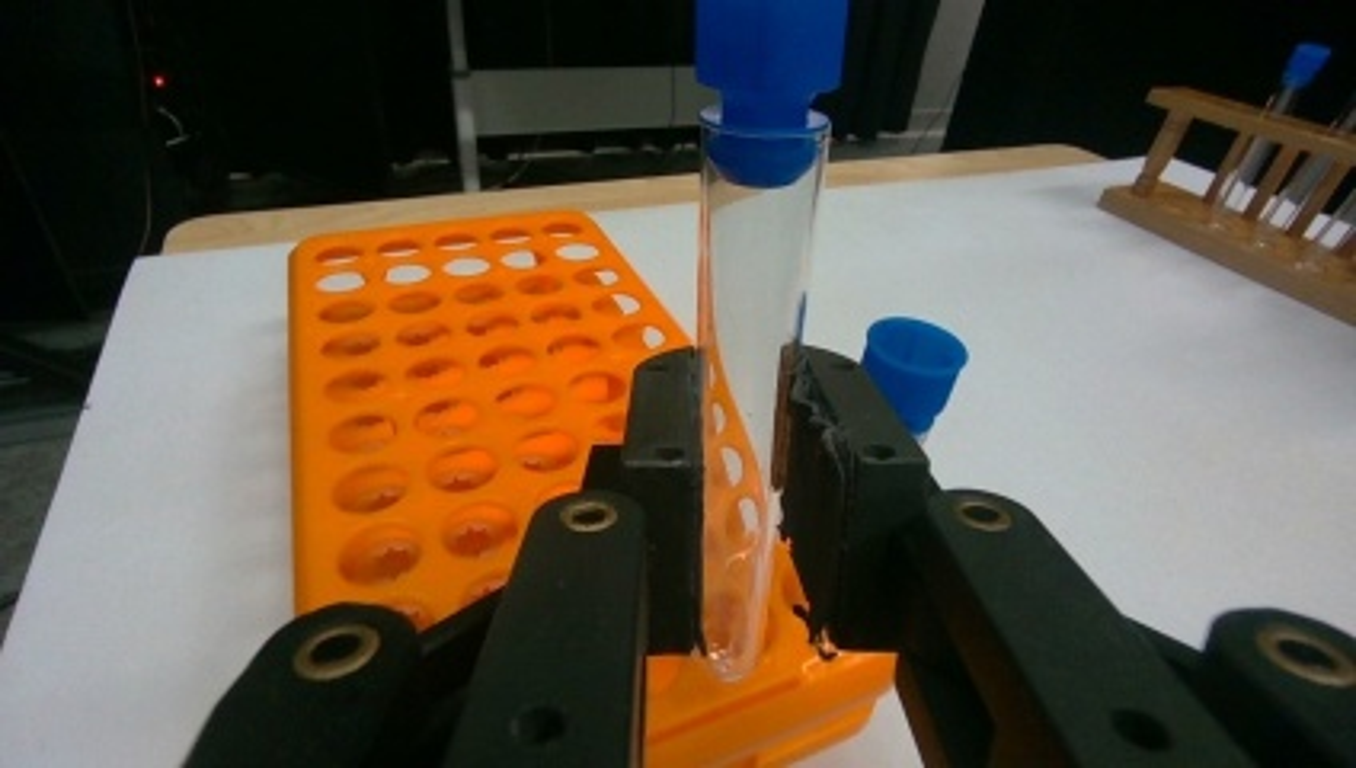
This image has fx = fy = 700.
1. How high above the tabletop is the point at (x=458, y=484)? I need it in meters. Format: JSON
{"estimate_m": 0.045}
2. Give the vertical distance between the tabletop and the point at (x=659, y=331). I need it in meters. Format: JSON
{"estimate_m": 0.047}
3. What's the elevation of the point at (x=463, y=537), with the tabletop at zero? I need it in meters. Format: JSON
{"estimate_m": 0.045}
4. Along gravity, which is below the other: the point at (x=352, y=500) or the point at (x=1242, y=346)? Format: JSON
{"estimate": "point at (x=1242, y=346)"}
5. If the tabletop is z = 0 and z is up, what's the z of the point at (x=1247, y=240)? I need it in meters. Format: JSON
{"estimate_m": 0.016}
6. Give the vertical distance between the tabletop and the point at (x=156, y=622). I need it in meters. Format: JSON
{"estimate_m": 0.000}
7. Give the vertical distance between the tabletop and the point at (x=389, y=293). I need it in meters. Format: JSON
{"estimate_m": 0.048}
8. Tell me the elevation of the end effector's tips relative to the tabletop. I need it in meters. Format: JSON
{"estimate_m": 0.106}
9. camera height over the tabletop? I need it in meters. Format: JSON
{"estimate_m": 0.179}
